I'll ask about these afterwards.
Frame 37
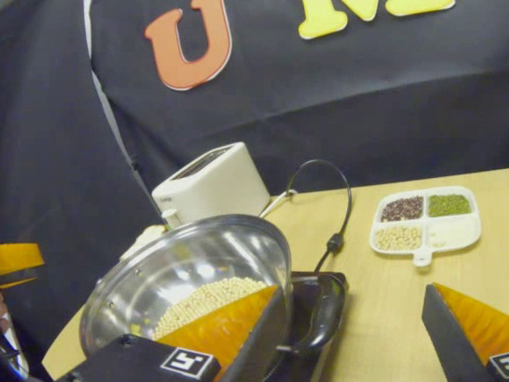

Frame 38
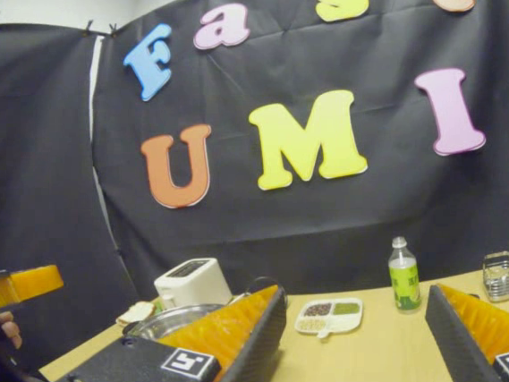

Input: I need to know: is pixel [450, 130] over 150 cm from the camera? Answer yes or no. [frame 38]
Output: No
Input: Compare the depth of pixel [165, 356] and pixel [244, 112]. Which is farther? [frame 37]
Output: Pixel [244, 112]
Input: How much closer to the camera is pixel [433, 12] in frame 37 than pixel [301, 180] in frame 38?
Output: 51.4 cm
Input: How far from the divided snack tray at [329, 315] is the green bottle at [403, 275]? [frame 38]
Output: 21.9 cm
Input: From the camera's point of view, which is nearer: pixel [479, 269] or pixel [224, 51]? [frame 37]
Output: Pixel [479, 269]
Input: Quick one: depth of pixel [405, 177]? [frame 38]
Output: 77.1 cm
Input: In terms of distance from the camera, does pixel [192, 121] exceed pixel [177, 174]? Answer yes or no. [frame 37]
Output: Yes
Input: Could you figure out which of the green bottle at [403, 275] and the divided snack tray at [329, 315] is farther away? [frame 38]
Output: The divided snack tray
